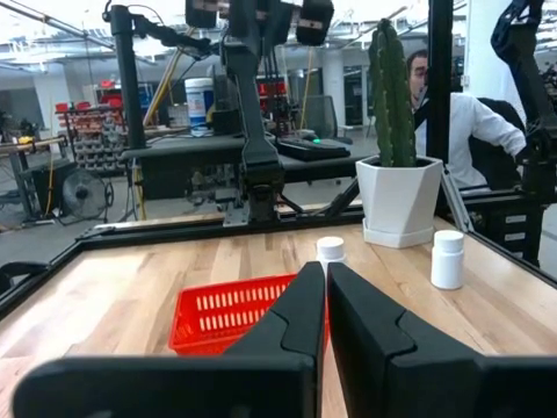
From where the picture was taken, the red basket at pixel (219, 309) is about forty-two centimetres away.
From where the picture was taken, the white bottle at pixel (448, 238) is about forty-eight centimetres away.
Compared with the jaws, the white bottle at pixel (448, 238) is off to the right.
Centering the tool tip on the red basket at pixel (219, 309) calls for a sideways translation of nine centimetres to the left.
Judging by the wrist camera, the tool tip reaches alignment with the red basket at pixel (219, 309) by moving down.
